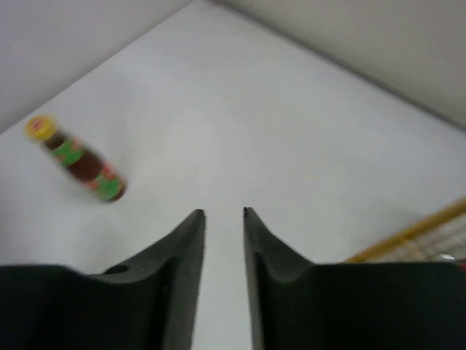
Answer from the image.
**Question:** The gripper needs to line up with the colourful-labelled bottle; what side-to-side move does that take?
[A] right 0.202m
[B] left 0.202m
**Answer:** B

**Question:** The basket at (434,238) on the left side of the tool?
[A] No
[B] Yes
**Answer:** A

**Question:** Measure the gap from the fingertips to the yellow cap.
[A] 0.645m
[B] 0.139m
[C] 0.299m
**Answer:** C

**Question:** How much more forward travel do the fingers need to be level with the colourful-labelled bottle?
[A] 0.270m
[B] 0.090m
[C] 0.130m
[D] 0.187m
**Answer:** D

